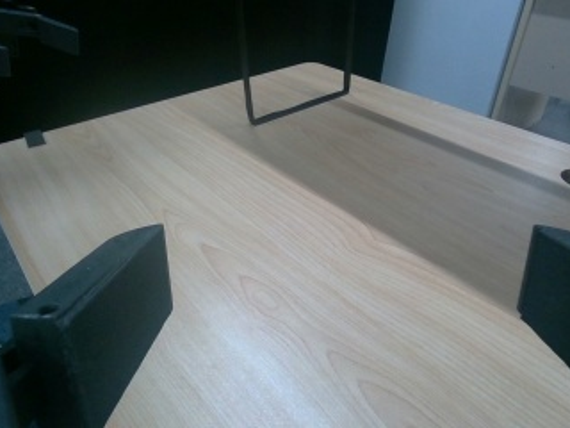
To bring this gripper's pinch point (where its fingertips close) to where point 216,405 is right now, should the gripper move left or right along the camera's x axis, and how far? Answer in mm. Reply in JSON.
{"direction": "left", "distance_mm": 65}

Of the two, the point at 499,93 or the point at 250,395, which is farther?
the point at 499,93

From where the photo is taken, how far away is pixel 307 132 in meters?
0.657

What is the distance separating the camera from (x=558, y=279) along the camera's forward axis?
0.080 metres

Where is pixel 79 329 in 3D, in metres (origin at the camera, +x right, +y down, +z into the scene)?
(-0.033, 0.018, 0.064)

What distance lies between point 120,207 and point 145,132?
22.4 centimetres

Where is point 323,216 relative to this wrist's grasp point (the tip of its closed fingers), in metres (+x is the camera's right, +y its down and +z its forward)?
(0.030, -0.004, 0.351)

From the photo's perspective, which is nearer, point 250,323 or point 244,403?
point 244,403

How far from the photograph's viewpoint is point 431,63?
70.42 inches

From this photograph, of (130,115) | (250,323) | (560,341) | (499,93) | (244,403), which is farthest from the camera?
(499,93)

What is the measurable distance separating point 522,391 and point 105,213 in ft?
1.526

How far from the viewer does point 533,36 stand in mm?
1454

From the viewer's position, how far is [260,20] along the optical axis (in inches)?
52.03

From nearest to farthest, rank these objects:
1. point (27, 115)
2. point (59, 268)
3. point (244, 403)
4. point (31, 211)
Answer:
point (244, 403), point (59, 268), point (31, 211), point (27, 115)

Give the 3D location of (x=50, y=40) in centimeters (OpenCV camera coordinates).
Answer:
(-30.3, -22.6, 52.2)

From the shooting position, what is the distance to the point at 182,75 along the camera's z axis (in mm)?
1359

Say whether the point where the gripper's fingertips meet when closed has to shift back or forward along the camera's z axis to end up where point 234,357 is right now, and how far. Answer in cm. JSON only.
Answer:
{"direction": "forward", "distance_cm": 20.2}

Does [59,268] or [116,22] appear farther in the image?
[116,22]

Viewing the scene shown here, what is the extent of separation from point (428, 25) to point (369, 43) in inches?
13.66

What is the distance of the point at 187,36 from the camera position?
1.310 m

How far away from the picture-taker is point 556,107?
7.223 feet

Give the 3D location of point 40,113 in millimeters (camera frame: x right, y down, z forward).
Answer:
(-719, -296, 1185)

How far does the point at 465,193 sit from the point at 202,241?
336 mm

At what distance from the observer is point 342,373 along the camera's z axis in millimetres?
297

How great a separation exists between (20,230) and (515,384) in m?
0.520

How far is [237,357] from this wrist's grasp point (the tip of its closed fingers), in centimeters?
23.5

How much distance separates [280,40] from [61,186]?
1.081m
